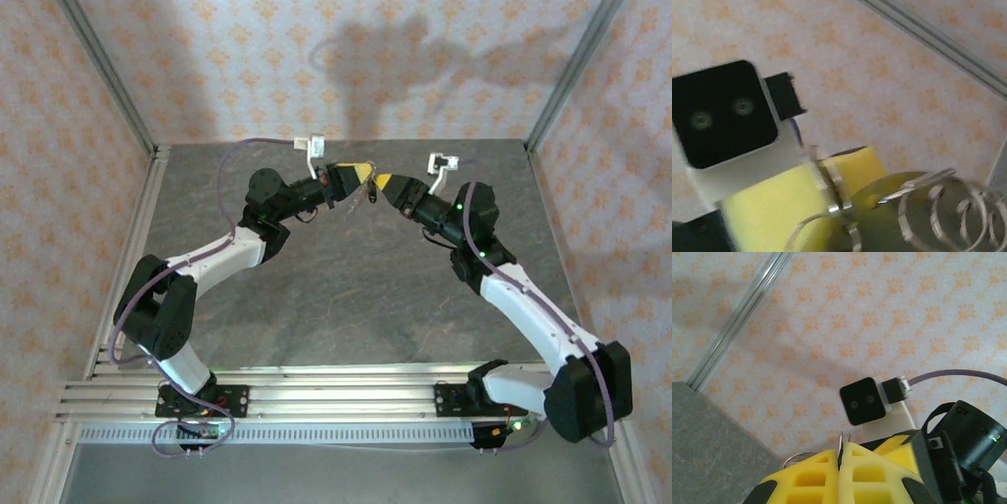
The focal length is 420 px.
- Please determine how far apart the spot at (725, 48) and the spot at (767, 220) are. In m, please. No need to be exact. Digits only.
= 0.71
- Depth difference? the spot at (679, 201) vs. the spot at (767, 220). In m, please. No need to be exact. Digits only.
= 0.62
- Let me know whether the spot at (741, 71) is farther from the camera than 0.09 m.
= Yes
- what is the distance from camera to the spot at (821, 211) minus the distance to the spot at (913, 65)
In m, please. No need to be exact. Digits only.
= -0.75
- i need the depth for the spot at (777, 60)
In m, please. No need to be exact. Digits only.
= 0.80
